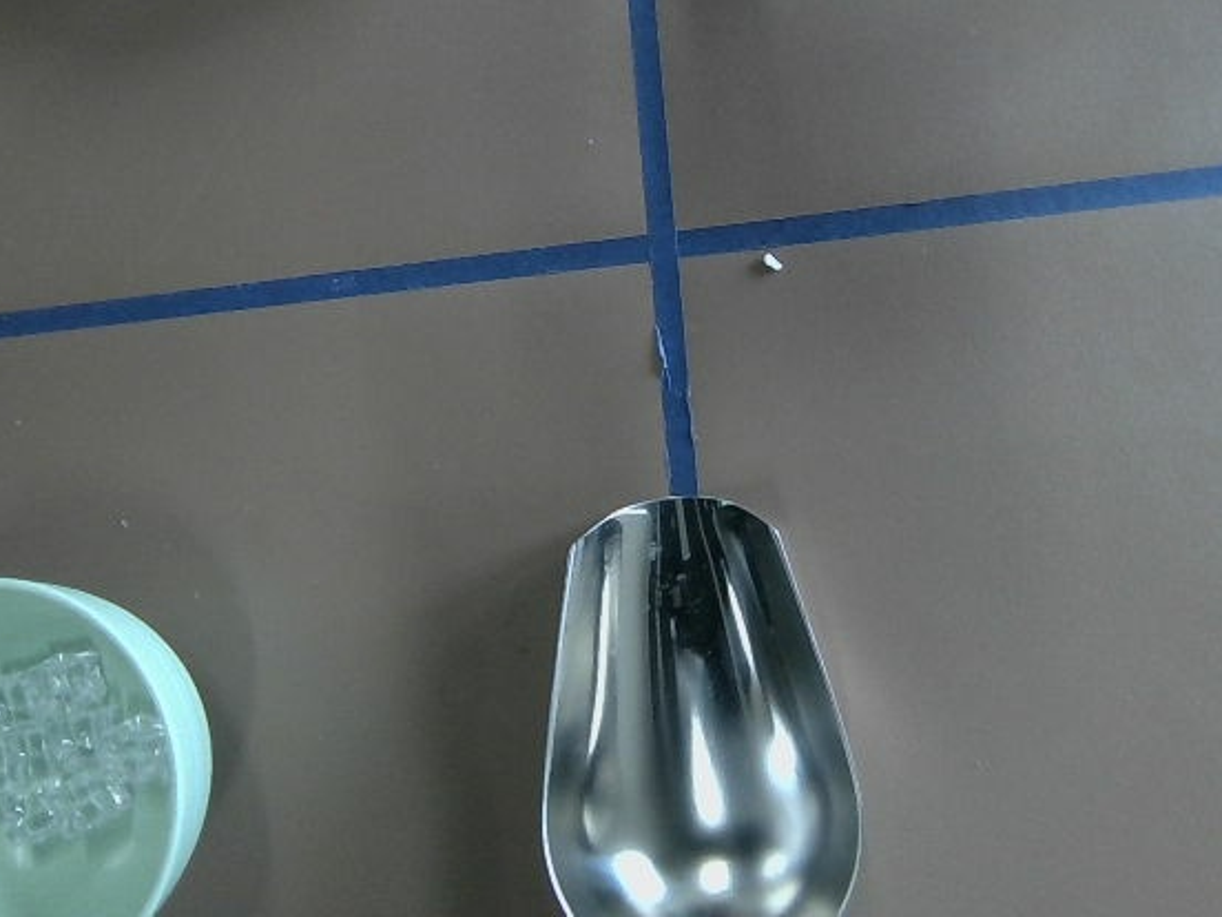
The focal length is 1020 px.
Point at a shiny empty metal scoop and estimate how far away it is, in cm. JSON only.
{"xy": [700, 716], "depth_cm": 32.7}
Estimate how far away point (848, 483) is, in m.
0.35
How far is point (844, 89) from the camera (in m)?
0.36
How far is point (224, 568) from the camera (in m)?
0.38
